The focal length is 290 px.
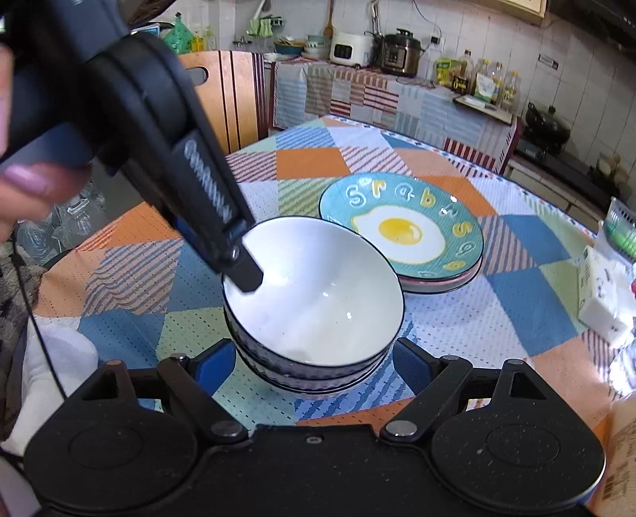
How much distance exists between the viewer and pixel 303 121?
1.558m

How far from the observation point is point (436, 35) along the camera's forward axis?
3.672ft

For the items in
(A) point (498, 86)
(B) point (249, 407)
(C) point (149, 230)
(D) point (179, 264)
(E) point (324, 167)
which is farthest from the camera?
(A) point (498, 86)

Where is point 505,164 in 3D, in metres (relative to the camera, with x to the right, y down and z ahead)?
(0.847, -0.493, 1.040)

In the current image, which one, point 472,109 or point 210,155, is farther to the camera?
point 472,109

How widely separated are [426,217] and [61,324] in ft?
1.561

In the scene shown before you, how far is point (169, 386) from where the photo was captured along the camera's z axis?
72 millimetres

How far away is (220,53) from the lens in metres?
0.551

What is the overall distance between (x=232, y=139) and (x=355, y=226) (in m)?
0.536

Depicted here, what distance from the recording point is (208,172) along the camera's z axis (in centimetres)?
8.4

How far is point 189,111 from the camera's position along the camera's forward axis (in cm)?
6.7

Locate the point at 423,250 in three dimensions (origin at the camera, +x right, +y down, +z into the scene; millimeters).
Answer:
(126, -30, 320)

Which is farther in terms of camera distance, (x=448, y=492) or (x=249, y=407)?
(x=249, y=407)

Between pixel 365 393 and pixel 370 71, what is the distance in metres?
1.598

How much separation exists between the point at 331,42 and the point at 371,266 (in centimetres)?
175.1

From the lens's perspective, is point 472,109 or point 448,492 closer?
point 448,492

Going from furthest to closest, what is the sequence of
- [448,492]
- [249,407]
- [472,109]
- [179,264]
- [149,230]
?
[472,109] → [149,230] → [179,264] → [249,407] → [448,492]

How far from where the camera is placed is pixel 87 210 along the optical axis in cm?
101.6

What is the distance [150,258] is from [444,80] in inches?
66.23

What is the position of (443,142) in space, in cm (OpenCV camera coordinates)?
(59.9, -61.6, 117.4)

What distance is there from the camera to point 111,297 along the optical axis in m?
0.281

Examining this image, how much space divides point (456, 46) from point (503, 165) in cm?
75.8

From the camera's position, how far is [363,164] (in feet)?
1.658
